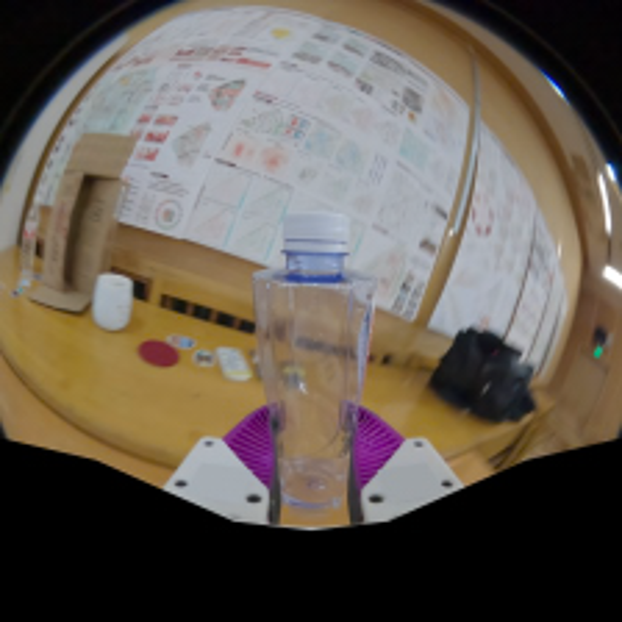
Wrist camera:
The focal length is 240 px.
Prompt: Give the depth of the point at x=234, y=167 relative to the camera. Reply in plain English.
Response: The point at x=234, y=167 has a depth from the camera of 55.5 centimetres.

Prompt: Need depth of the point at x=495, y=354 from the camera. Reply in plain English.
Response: The depth of the point at x=495, y=354 is 62.7 centimetres.

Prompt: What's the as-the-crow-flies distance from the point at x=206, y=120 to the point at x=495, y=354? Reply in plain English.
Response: The estimated distance from the point at x=495, y=354 to the point at x=206, y=120 is 115.4 centimetres.

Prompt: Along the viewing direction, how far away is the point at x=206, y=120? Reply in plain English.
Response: The estimated depth of the point at x=206, y=120 from the camera is 47.7 centimetres.

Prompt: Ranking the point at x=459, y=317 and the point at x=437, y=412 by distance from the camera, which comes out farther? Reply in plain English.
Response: Ranking the point at x=459, y=317 and the point at x=437, y=412 by depth, the farther comes out as the point at x=459, y=317.

